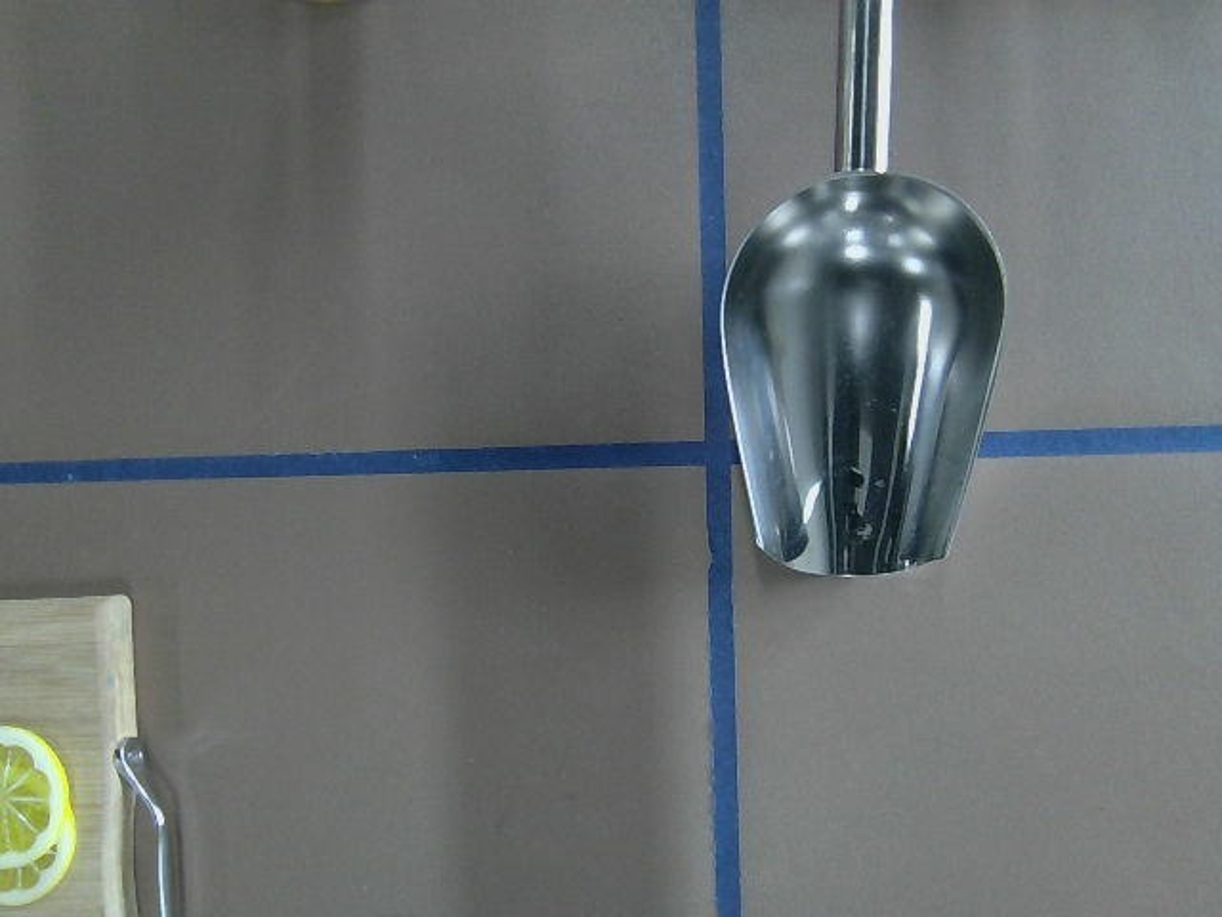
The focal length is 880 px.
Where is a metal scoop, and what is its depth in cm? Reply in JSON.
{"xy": [863, 373], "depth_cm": 31.5}
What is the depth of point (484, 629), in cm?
36.9
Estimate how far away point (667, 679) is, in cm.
35.7
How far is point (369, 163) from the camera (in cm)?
38.0
